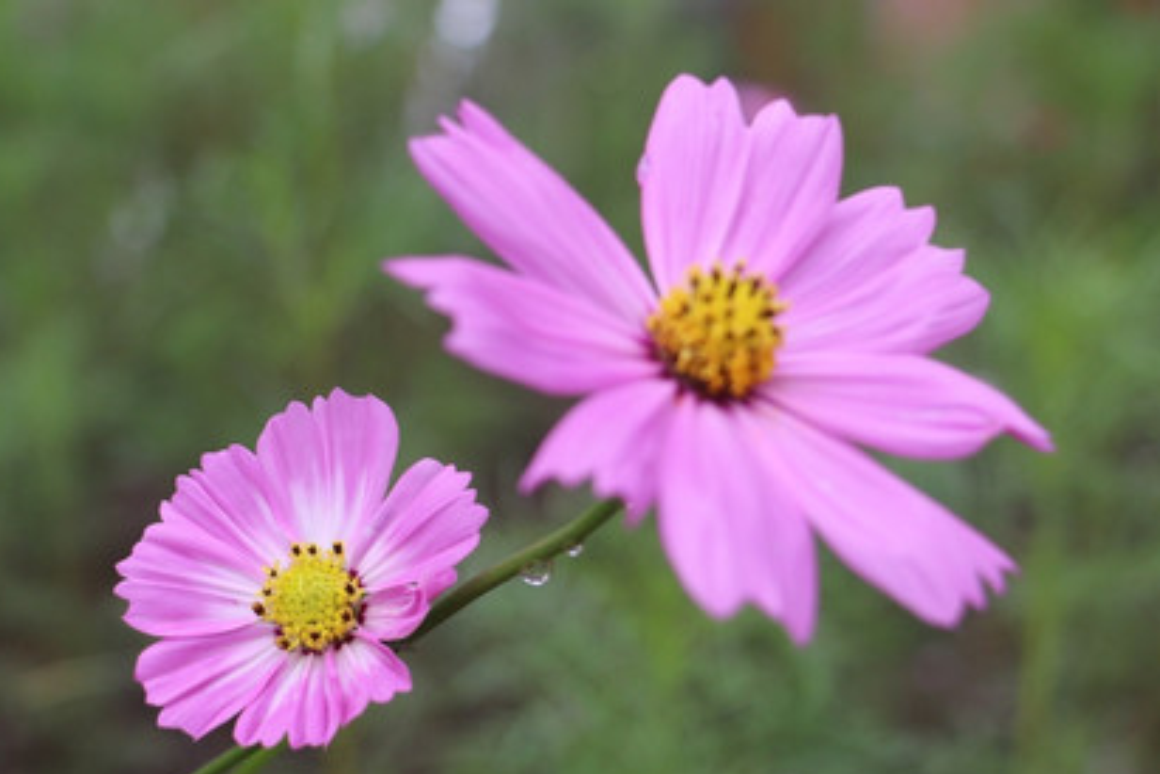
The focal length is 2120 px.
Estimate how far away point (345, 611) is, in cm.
22.0
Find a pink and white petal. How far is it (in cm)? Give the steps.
Location: (898, 405)
Opposite edges: (771, 379), (1048, 433)
Size in pixels = √((1048 − 771)² + (433 − 379)²) = 282 px
True size ≈ 2.8 cm
Depth = focal length × true size / size in pixels = 2120 × 2.8 / 282 = 21.0 cm
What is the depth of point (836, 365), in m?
0.220
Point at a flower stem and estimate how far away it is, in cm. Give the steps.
Location: (515, 566)
Opposite edges: (396, 642), (619, 501)
Size in pixels = √((619 − 396)² + (642 − 501)²) = 264 px
True size ≈ 2.5 cm
Depth = focal length × true size / size in pixels = 2120 × 2.5 / 264 = 20.1 cm
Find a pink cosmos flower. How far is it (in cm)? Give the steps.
Location: (732, 348)
Opposite edges: (444, 128), (1009, 563)
Size in pixels = √((1009 − 444)² + (563 − 128)²) = 713 px
True size ≈ 7.2 cm
Depth = focal length × true size / size in pixels = 2120 × 7.2 / 713 = 21.4 cm
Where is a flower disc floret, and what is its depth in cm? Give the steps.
Location: (721, 331)
Opposite edges: (667, 368), (777, 289)
Size in pixels = √((777 − 667)² + (368 − 289)²) = 135 px
True size ≈ 1.4 cm
Depth = focal length × true size / size in pixels = 2120 × 1.4 / 135 = 22.0 cm
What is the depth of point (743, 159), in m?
0.228
